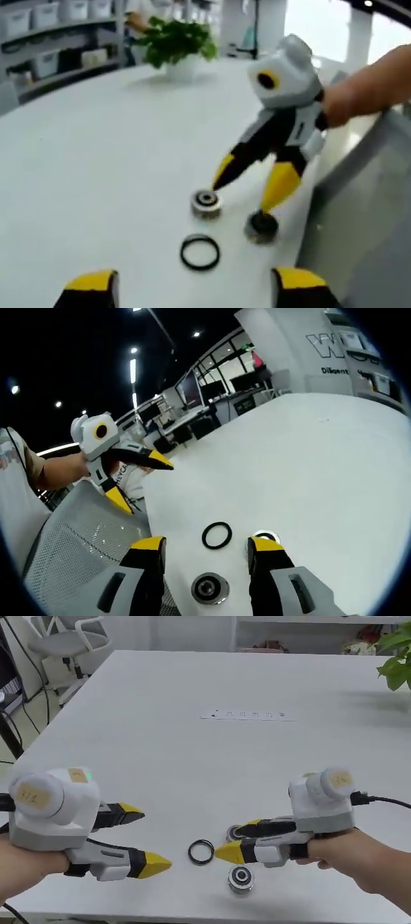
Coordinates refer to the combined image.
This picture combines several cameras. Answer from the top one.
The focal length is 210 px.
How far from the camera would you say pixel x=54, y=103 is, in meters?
The z-distance from the camera to pixel x=54, y=103 is 0.700m.
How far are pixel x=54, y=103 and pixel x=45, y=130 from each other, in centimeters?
The segment joining pixel x=54, y=103 and pixel x=45, y=130 has a length of 30.6cm.
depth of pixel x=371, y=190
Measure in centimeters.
Pixel x=371, y=190 appears at a camera distance of 23.3cm.
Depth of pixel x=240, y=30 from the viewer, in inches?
In camera coordinates, pixel x=240, y=30 has a depth of 168.1in.
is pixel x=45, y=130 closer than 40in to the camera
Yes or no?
Yes
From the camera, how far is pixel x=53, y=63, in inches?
Pixel x=53, y=63 is at a depth of 66.1in.
